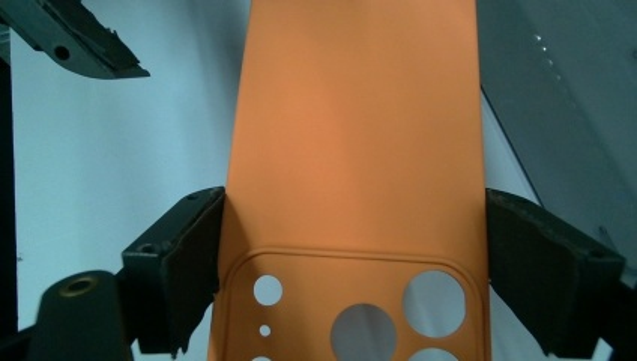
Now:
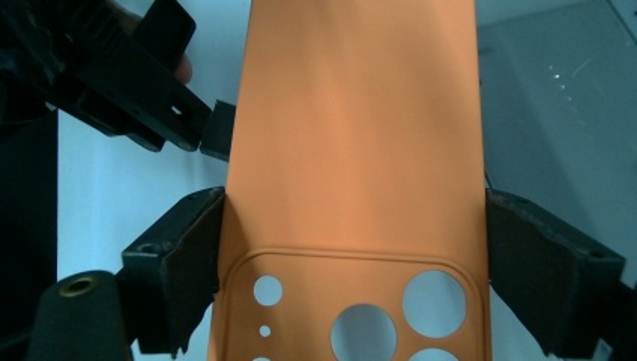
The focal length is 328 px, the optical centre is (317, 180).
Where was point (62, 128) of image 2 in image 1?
[19, 55]
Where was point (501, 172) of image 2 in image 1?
[493, 69]
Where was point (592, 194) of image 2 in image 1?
[590, 85]
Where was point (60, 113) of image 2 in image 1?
[16, 39]
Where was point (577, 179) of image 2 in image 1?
[574, 72]
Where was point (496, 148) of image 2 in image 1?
[487, 46]
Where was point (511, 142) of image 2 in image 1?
[502, 39]
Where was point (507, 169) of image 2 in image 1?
[499, 66]
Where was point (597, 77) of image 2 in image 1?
out of view
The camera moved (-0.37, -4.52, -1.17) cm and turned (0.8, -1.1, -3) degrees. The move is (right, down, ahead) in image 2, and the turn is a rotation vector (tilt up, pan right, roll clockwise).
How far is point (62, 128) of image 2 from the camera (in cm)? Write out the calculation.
Same point in image 1: (19, 55)
Lens distortion: small
Corrected for the turn = (19, 55) rotated by (-0.8, 1.1, 3) degrees = (38, 47)
Parallax in y = 47 - 128 = -81 px
Pixels from centre = 47 - 180 = -133 px
Depth = (focal length * move down - pixels from centre * move ahead) / parallax = (328 * (-4.52) - (-133) * (-1.17)) / (-81) = (-1482.56 - 155.61) / (-81) = -1638.17 / (-81) = 20.2 cm
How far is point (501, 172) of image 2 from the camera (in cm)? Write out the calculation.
Same point in image 1: (493, 69)
Lens distortion: small
Corrected for the turn = (493, 69) rotated by (-0.8, 1.1, 3) degrees = (506, 82)
Parallax in y = 82 - 172 = -90 px
Pixels from centre = 82 - 180 = -98 px
Depth = (focal length * move down - pixels from centre * move ahead) / parallax = (328 * (-4.52) - (-98) * (-1.17)) / (-90) = (-1482.56 - 114.66) / (-90) = -1597.22 / (-90) = 17.7 cm
